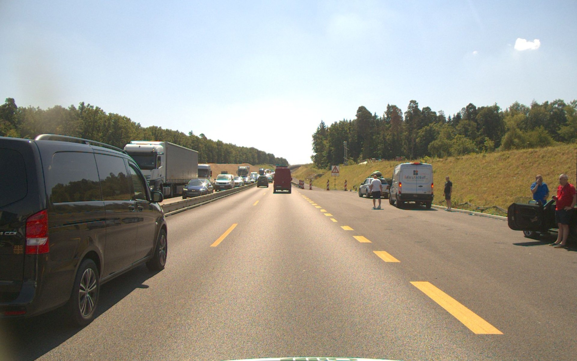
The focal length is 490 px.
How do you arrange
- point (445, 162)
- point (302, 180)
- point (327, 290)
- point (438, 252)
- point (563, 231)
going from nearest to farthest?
point (327, 290) → point (438, 252) → point (563, 231) → point (445, 162) → point (302, 180)

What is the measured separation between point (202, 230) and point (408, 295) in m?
9.20

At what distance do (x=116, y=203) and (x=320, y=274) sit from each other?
3561 mm

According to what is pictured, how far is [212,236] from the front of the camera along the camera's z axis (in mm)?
13437

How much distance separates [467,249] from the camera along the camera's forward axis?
37.1ft

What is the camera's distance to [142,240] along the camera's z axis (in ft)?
22.7

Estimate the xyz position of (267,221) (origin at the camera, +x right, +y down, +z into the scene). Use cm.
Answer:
(-97, 155, 1788)

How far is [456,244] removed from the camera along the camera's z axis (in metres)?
12.2

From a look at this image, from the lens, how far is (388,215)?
21487 mm

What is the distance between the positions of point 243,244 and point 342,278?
4.29 metres

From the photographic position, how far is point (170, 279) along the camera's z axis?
7.49m

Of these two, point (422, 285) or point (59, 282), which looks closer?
point (59, 282)

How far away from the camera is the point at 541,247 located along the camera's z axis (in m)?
11.7

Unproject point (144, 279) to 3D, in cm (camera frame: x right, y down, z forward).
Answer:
(-222, 146, 725)

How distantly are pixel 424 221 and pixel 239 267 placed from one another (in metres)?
11.8

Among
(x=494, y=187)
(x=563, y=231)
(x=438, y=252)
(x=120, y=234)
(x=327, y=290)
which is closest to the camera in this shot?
(x=120, y=234)

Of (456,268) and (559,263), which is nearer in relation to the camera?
(456,268)

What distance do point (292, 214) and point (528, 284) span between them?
14654 millimetres

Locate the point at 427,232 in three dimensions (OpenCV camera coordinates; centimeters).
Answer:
(417, 161, 1506)

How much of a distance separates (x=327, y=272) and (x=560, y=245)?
714 cm

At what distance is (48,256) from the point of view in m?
4.21

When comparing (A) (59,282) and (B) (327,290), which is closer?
(A) (59,282)

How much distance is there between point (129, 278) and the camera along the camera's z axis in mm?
7507
